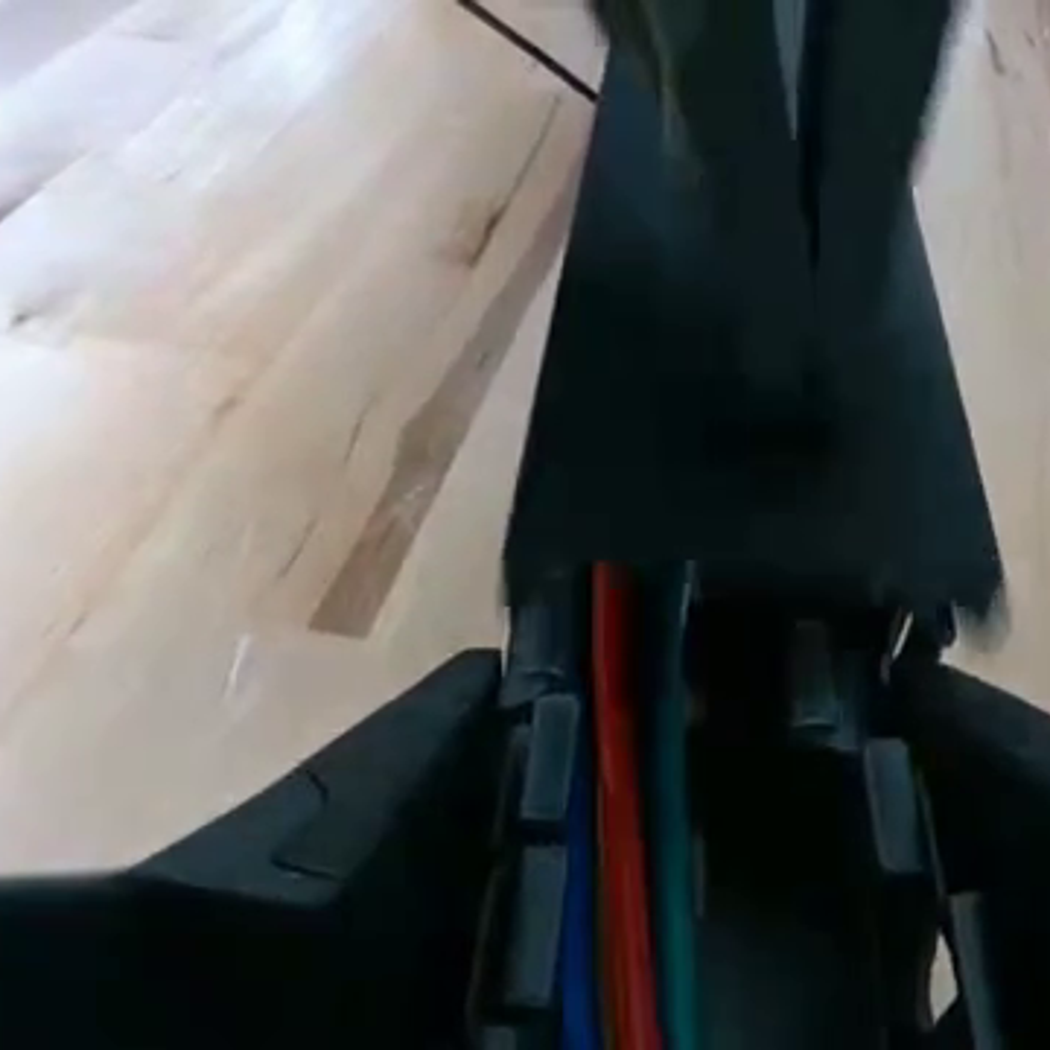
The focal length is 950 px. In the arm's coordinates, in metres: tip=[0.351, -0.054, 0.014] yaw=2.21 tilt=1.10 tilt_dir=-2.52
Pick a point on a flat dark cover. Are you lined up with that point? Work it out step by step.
Flat dark cover: pixel (742, 438)
Going straight down, the gripper lands at: (704, 699)
Gap right in the image ~ 0.002 m
Gap up in the image ~ 0.020 m
Image right, in the arm's axes = (cos(yaw), sin(yaw)) = (cos(2.21), sin(2.21)) = (-0.597, 0.803)
Image up, in the arm's axes = (-sin(yaw), cos(yaw)) = (-0.803, -0.597)
Move = gap right * image right + gap up * image up = 0.002 * (-0.597, 0.803) + 0.020 * (-0.803, -0.597) = (-0.017, -0.010) m
Goal = tip + move = (0.351, -0.054) + (-0.017, -0.010) = (0.334, -0.064) m
Distance to move = sqrt((-0.017)**2 + (-0.010)**2) = 0.01972 m
Lined up (within 0.02 m)? 0.01972 < 0.02, so yes
